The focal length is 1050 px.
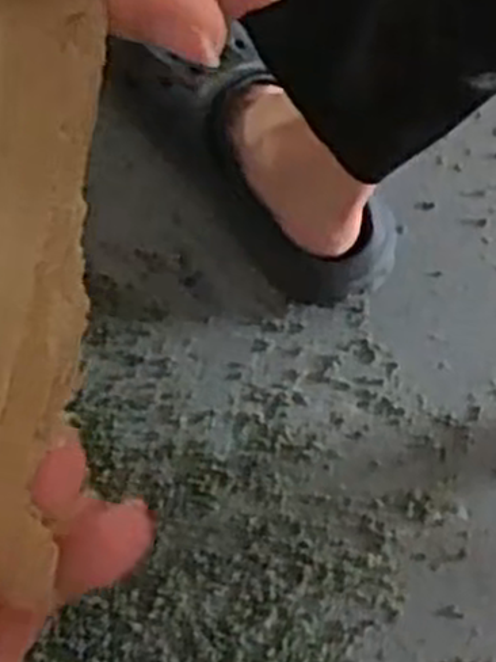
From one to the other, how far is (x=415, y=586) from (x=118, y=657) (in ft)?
0.700

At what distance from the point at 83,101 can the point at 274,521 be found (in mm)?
580

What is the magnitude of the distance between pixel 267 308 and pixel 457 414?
16.2cm

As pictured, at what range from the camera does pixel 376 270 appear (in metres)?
0.756

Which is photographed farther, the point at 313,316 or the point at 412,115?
the point at 313,316

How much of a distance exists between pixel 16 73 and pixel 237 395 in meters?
0.584

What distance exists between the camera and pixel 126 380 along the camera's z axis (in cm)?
77.8

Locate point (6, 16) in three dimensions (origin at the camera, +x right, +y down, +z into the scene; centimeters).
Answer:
(-4.4, -5.7, 19.7)

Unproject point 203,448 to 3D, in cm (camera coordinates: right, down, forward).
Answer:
(-3.2, 8.5, 76.1)

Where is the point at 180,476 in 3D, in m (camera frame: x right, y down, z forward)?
(-0.048, 0.105, 0.755)

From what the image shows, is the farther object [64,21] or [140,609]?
[140,609]

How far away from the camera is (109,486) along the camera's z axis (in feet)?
2.483

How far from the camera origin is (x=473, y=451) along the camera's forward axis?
760 mm

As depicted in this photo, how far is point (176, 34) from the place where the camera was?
199 millimetres

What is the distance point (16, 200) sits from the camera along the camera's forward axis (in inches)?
7.72

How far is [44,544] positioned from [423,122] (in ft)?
1.510

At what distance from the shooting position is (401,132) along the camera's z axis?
617mm

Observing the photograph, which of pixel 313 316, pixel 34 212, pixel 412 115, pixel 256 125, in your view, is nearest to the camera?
pixel 34 212

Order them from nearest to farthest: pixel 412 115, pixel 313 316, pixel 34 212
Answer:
pixel 34 212, pixel 412 115, pixel 313 316

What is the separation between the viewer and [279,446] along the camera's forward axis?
0.759m

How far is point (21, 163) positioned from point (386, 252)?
1.896 feet

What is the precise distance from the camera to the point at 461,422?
76.3 cm

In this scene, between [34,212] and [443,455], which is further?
[443,455]
